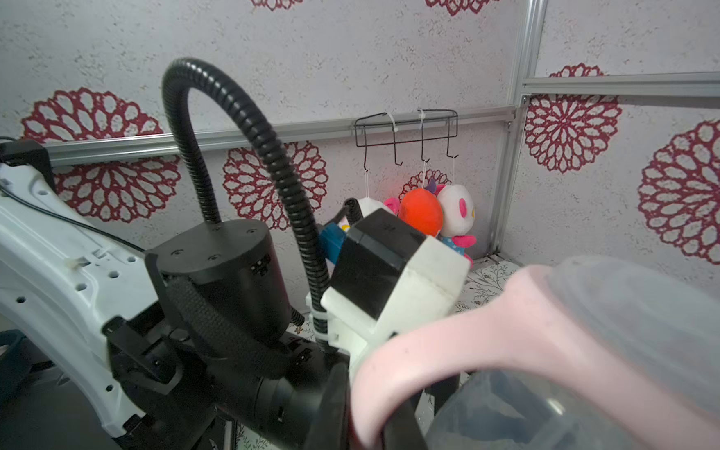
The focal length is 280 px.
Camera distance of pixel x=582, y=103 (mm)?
551 millimetres

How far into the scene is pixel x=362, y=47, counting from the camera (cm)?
52.9 centimetres

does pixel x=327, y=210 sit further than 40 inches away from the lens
nope

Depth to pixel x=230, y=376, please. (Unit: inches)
6.9 inches

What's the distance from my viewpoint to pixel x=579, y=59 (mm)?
544 millimetres

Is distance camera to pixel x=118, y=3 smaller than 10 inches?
nope

